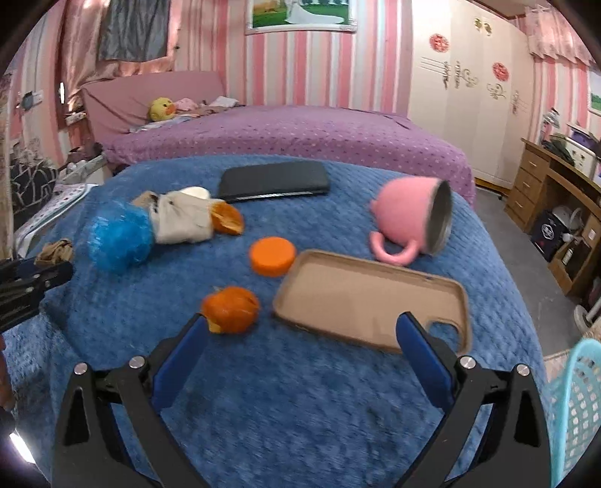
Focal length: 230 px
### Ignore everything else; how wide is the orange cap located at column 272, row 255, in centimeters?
Roughly 4.0 cm

